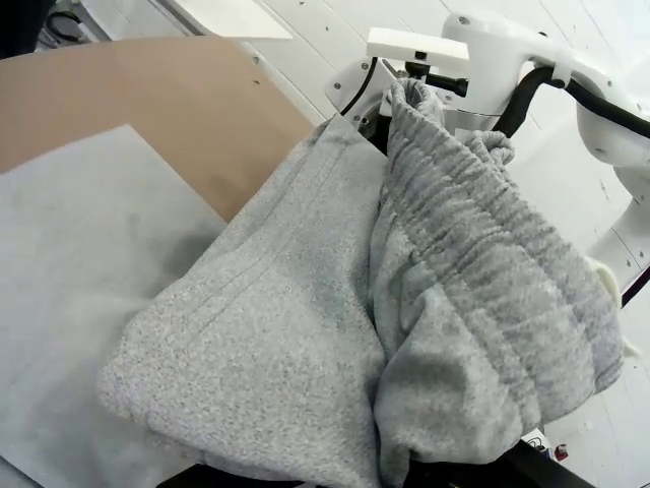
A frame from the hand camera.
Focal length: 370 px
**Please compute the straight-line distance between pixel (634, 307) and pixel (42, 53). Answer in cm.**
Around 206.5 centimeters.

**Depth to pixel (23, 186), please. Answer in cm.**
Roughly 20.7 centimeters.

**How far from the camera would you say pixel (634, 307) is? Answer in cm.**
125.5 centimeters, roughly.

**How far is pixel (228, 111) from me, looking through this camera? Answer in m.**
Somewhere near 0.487 meters.

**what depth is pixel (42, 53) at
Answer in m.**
It's about 0.269 meters away.

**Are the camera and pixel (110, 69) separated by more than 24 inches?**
no

